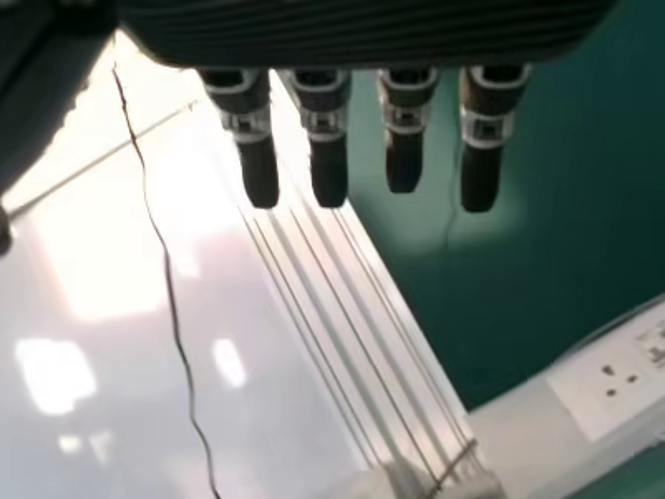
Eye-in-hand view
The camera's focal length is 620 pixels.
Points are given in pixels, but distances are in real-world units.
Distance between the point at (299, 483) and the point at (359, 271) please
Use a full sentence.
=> The actual distance between the point at (299, 483) and the point at (359, 271) is close to 22.5 cm.
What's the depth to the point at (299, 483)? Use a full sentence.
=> From the lens, the point at (299, 483) is about 60.1 cm away.
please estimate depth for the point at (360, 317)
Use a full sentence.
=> The camera's distance to the point at (360, 317) comes out to 62.6 cm.
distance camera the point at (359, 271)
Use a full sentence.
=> From where the picture was taken, the point at (359, 271) is about 63.6 cm away.
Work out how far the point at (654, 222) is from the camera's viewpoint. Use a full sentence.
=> The point at (654, 222) sits 58.1 cm from the camera.
